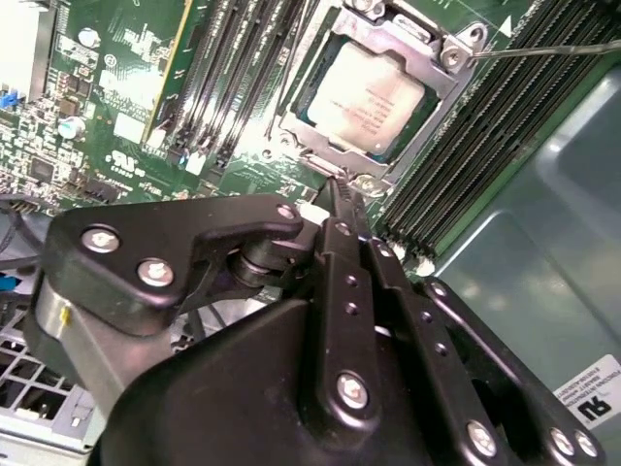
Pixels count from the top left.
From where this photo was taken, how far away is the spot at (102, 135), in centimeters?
Maybe 19.5 cm.
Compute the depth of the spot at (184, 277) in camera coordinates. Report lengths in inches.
I'd say 3.0 in.
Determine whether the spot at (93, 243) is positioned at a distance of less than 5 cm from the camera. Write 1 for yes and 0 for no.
0
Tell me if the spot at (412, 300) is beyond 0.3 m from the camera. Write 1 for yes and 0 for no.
0
